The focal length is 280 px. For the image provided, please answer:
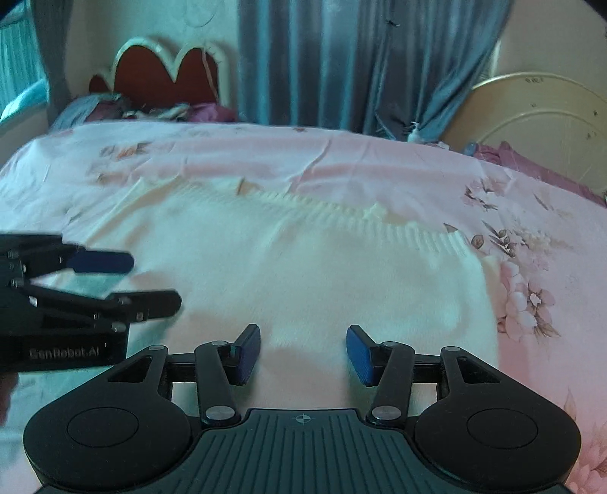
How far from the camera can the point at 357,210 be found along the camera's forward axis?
0.921 ft

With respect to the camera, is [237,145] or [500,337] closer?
[500,337]

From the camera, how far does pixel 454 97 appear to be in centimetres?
105.2

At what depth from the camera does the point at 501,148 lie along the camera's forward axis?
1136mm

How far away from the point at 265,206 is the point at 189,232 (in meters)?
0.081

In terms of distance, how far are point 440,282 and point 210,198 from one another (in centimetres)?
24.2

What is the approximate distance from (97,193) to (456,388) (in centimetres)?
43.6

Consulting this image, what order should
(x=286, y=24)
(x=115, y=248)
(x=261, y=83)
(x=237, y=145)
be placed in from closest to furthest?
(x=115, y=248)
(x=237, y=145)
(x=286, y=24)
(x=261, y=83)

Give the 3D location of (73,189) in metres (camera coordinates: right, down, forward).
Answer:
(-0.363, -0.115, 0.327)

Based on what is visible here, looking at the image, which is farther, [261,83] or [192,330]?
[261,83]

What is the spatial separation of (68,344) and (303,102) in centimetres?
153.7

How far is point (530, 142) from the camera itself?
1047 millimetres

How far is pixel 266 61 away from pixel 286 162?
1249mm

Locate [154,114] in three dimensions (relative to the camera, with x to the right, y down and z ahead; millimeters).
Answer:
(-883, -879, 1353)

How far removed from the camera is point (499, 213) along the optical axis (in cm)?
29.5

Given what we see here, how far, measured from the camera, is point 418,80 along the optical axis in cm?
109.3

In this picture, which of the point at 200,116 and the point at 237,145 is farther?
the point at 200,116

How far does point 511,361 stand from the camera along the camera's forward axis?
0.538 ft

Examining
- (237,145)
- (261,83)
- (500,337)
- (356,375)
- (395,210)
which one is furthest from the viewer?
(261,83)

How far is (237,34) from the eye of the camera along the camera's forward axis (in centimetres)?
113.0

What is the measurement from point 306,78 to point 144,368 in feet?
4.996

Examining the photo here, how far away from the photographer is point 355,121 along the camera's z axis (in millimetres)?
1300

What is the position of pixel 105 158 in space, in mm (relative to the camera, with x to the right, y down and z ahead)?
(-342, -180, 380)
